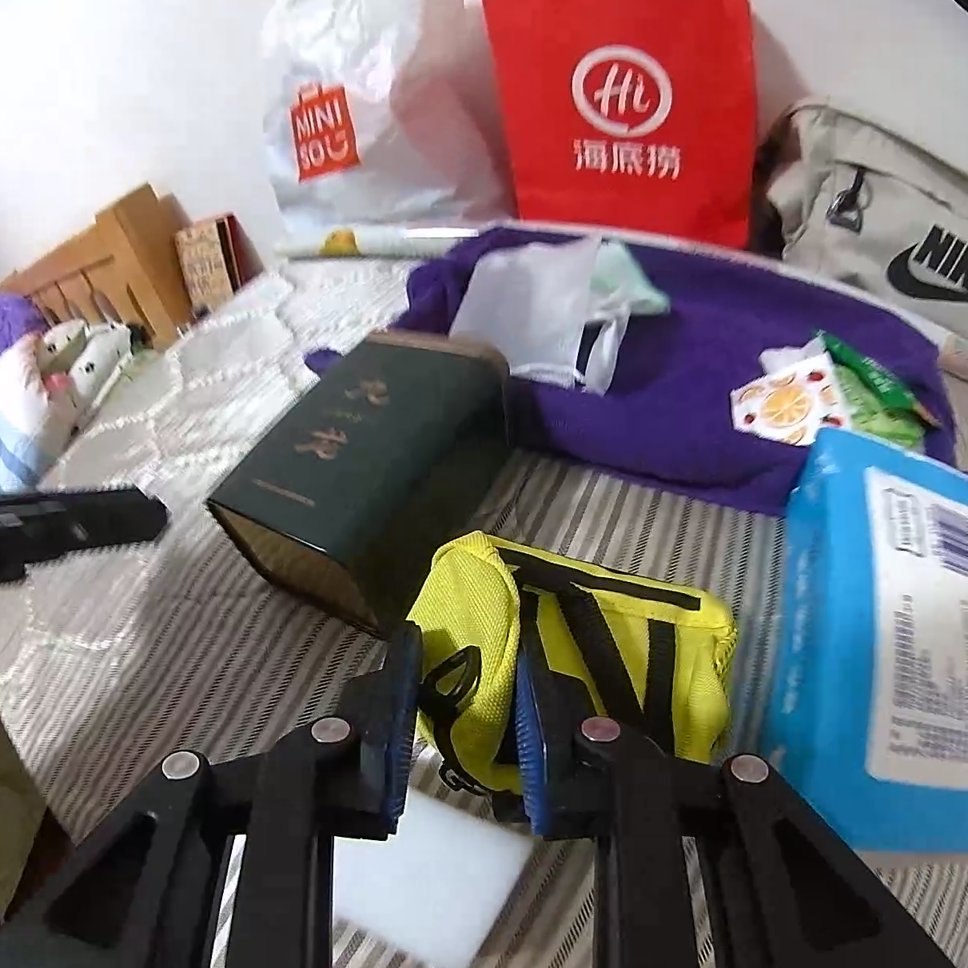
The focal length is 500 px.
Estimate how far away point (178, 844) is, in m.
0.047
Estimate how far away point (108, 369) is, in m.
0.914
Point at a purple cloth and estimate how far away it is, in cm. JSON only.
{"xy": [695, 447], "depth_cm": 19.8}
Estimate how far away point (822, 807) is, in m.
0.081
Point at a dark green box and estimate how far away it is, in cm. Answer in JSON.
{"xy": [368, 455], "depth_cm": 17.0}
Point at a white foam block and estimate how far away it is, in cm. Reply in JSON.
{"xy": [432, 870], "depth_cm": 11.0}
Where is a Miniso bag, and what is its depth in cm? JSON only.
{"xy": [344, 127], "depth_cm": 34.3}
